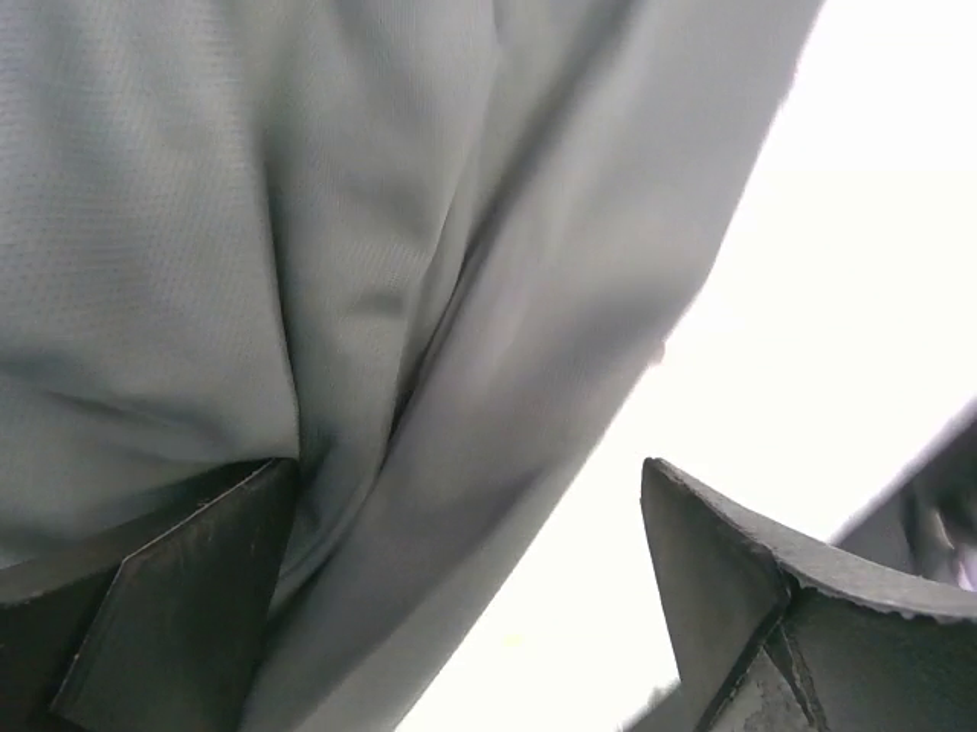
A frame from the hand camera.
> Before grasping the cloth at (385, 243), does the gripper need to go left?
Yes
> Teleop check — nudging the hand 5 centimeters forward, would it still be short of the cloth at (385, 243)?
No
